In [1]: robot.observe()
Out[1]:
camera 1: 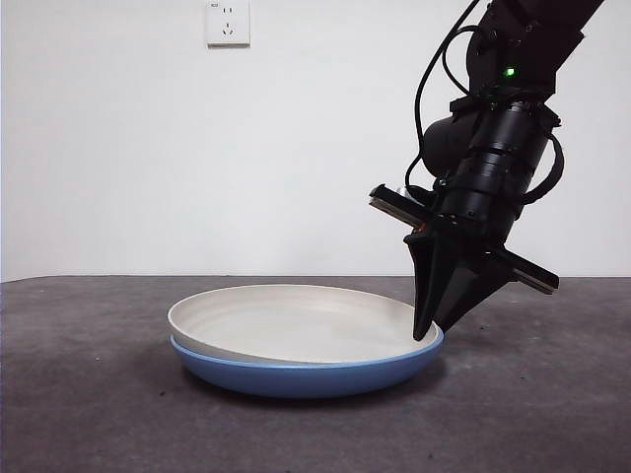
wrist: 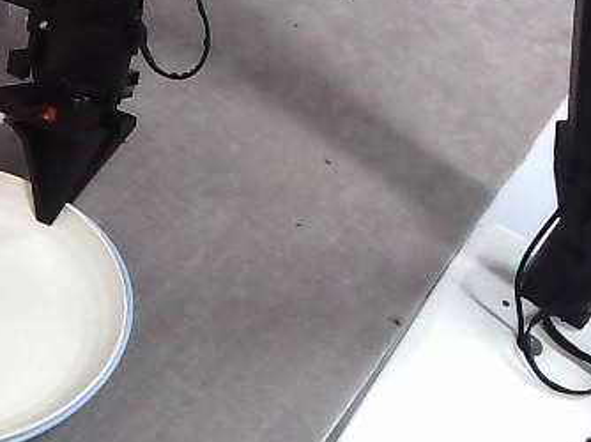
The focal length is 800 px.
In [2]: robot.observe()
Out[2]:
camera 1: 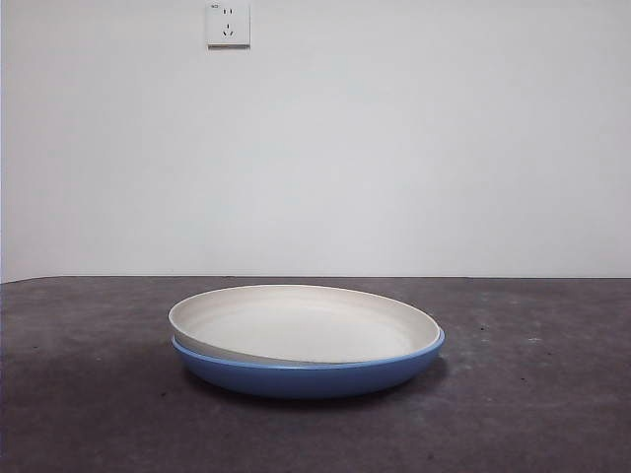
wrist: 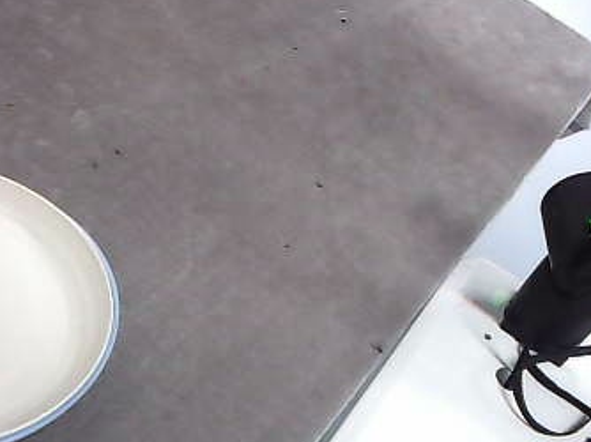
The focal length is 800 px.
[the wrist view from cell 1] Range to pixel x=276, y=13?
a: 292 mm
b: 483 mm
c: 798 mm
c
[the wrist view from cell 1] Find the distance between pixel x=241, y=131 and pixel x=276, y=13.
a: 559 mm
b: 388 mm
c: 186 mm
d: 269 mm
c
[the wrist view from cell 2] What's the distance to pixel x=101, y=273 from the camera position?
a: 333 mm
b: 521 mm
b
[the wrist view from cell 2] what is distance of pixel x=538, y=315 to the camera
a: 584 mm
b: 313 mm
a
